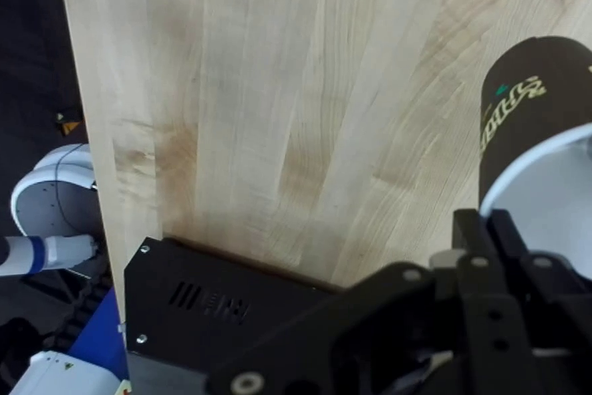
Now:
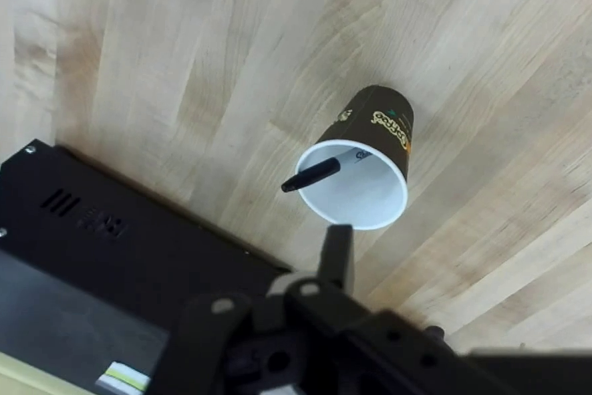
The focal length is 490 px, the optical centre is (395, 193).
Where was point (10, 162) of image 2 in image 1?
[131, 266]
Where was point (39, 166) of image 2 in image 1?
[156, 263]
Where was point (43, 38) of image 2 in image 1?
[141, 143]
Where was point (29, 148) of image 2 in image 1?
[143, 247]
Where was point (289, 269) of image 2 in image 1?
hidden
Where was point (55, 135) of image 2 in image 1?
[162, 228]
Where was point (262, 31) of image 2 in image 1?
[357, 91]
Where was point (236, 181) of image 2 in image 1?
[344, 238]
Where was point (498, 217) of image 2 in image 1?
out of view
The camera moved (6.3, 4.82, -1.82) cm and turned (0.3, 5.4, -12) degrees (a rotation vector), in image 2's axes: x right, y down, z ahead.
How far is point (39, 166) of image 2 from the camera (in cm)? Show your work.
Match in image 1: (156, 263)
Lens distortion: small
Without the rotation = (156, 263) rotated by (-0.3, -5.4, 12) degrees = (86, 210)
Disparity in x = 86 - 39 = 47 px
Pixels from centre = 86 - 395 = -309 px
Depth = (focal length × move right - pixels from centre × move ahead) / disparity = (490 × 6.3 - (-309) × (-1.82)) / 47 = (3087 - 562.38) / 47 = 2524.62 / 47 = 53.7 cm
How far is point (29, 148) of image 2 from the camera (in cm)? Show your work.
Match in image 1: (143, 247)
Lens distortion: small
Without the rotation = (143, 247) rotated by (-0.3, -5.4, 12) degrees = (75, 191)
Disparity in x = 75 - 29 = 46 px
Pixels from centre = 75 - 395 = -320 px
Depth = (focal length × move right - pixels from centre × move ahead) / disparity = (490 × 6.3 - (-320) × (-1.82)) / 46 = (3087 - 582.4) / 46 = 2504.6 / 46 = 54.4 cm
